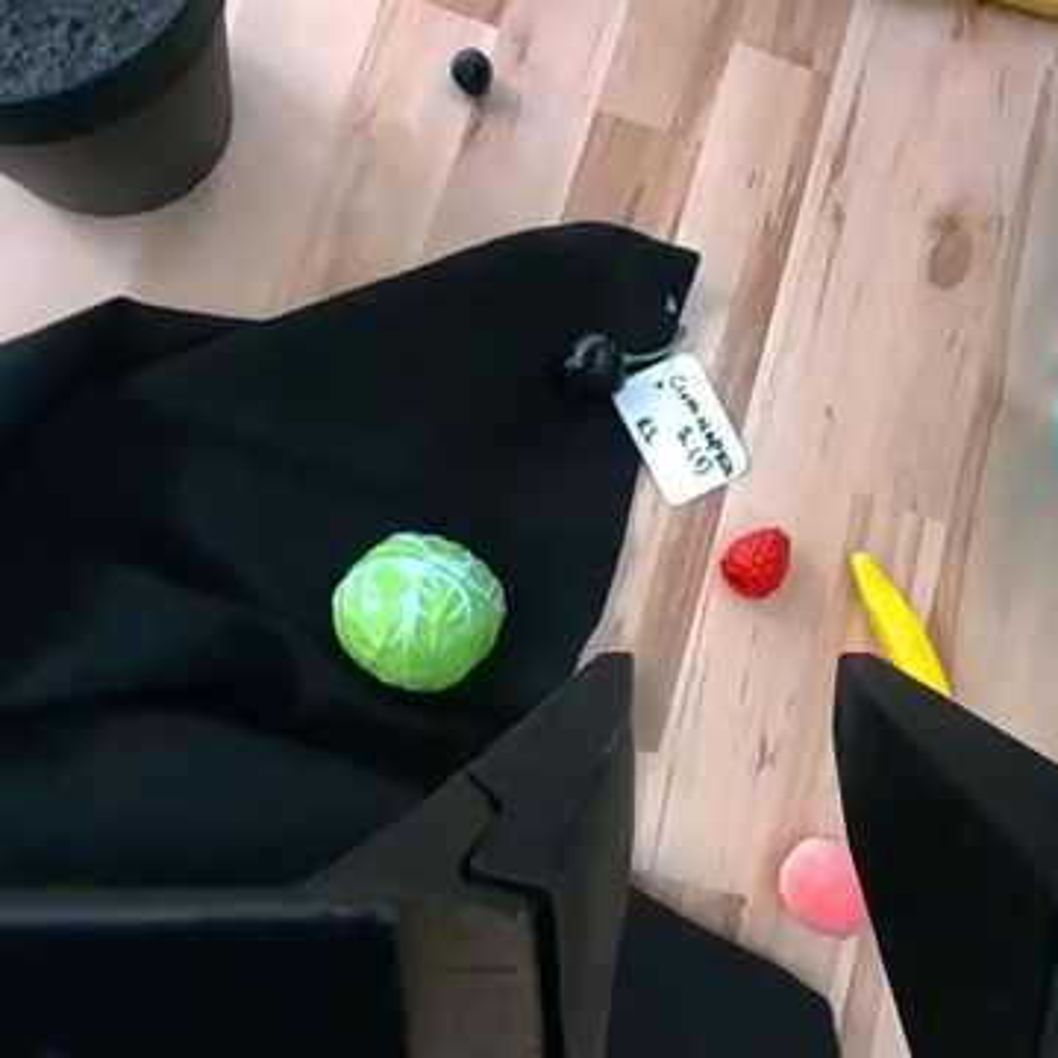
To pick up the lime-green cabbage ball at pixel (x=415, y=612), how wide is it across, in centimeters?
4.9 centimeters.

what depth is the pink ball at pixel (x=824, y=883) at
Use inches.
12.8 inches.

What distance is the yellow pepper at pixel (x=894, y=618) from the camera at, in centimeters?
34.8 centimeters.

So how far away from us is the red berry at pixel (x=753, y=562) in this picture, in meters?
0.338 meters.

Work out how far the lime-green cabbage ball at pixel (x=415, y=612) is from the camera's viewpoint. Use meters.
0.285 meters.

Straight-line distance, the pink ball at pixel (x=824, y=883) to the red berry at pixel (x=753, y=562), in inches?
4.4 inches.

